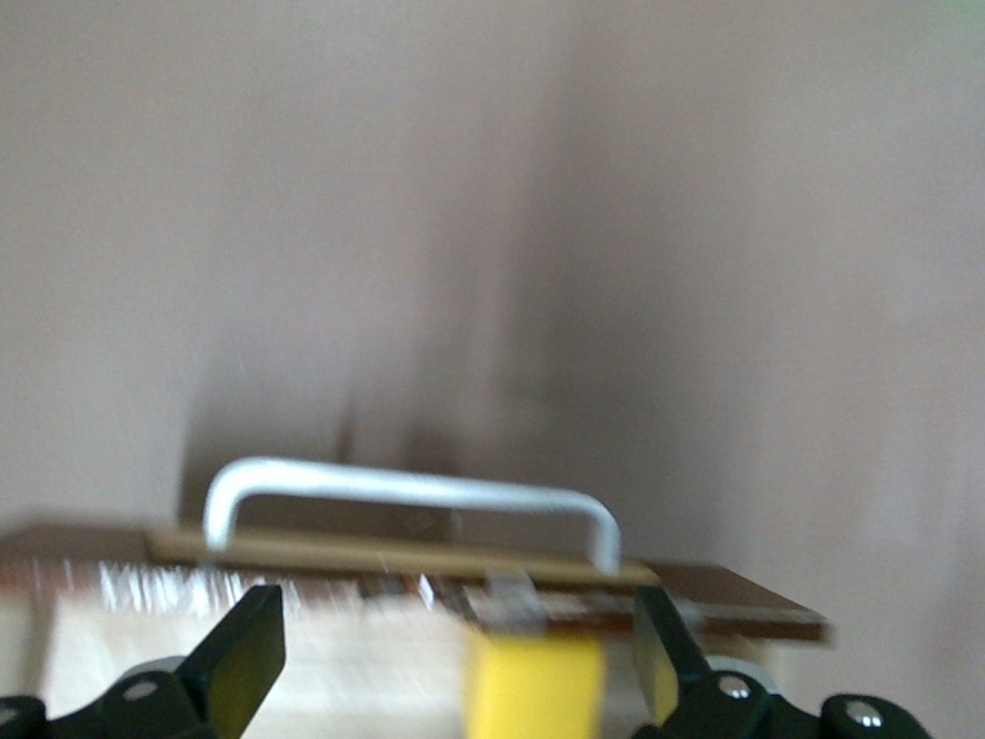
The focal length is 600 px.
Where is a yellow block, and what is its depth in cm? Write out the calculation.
Position in the image: (534, 685)
Endpoints: (467, 685), (604, 685)
Apparent size = 604 - 467 = 137 px
Actual size: about 5.7 cm
Depth = focal length * actual size / apparent size = 600 * 5.7 / 137 = 25.0 cm
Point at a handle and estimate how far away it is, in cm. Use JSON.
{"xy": [251, 476], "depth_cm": 29.8}
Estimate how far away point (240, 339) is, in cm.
37.0
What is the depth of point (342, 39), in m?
0.38
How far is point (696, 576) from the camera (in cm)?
31.2
